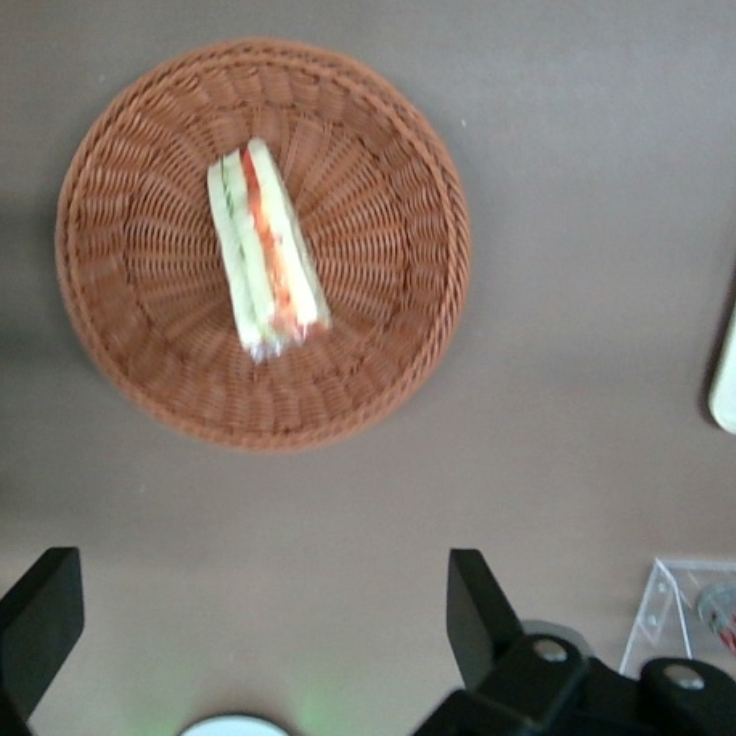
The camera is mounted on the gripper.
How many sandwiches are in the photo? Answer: One
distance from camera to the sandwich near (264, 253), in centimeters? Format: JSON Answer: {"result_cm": 40.1}
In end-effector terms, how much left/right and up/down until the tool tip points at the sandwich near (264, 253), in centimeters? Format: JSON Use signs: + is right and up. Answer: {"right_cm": -2.0, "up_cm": 7.9}
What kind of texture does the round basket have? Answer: Woven wicker
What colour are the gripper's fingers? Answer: Black
